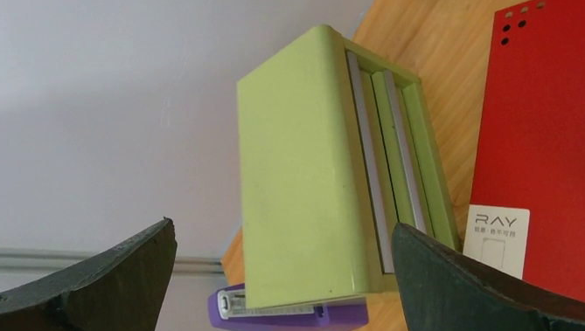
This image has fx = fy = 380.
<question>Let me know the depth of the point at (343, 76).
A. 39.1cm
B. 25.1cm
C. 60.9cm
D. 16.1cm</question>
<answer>A</answer>
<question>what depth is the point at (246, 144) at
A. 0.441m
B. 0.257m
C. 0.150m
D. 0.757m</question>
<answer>A</answer>
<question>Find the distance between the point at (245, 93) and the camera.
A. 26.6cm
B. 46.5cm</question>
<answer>B</answer>
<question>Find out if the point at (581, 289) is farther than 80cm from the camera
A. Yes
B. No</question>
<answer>B</answer>
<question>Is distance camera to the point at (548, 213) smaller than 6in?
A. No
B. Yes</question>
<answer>A</answer>
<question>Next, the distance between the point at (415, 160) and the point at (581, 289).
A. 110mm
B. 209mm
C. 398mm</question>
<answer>B</answer>
